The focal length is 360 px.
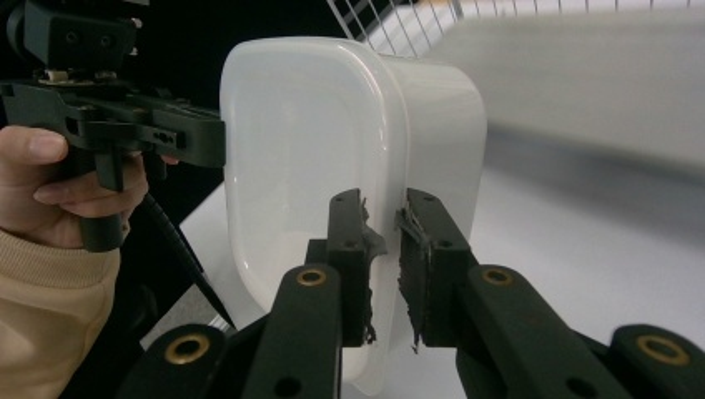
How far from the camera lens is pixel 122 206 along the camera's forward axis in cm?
24.2

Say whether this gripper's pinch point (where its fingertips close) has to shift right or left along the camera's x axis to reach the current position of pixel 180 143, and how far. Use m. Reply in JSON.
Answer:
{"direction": "left", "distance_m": 0.093}

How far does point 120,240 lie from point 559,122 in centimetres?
34.2

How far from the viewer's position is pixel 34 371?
0.918ft

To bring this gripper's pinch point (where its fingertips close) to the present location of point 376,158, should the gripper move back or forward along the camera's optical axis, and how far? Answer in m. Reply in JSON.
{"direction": "back", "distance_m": 0.022}

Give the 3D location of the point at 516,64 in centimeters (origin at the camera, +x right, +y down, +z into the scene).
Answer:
(16.0, -13.1, 34.9)

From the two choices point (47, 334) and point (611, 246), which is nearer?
point (611, 246)

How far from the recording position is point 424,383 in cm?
23.4

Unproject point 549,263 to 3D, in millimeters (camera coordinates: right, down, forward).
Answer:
(131, 43, 238)

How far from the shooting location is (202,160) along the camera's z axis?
179mm

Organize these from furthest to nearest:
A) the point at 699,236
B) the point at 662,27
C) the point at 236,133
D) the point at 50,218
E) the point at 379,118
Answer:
the point at 662,27
the point at 50,218
the point at 699,236
the point at 236,133
the point at 379,118

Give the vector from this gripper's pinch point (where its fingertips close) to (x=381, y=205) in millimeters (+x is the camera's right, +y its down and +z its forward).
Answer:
(-1, -5, -20)

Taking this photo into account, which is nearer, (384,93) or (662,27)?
(384,93)

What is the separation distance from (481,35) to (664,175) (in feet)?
0.817

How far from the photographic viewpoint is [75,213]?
0.763 feet

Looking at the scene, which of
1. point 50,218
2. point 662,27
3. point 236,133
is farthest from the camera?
point 662,27

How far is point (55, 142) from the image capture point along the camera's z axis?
0.183 metres

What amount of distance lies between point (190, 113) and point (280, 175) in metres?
0.068

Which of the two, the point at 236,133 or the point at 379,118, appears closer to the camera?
the point at 379,118

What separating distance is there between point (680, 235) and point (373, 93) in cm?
22.9

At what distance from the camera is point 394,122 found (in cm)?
8.9

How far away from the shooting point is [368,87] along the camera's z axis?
8.9cm

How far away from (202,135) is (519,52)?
12.62 inches

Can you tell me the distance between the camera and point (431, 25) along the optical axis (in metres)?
0.492

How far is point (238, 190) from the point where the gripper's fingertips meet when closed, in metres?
0.102

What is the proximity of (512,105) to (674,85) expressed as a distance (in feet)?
0.352

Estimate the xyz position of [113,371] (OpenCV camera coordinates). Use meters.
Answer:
(-0.262, 0.190, 0.394)
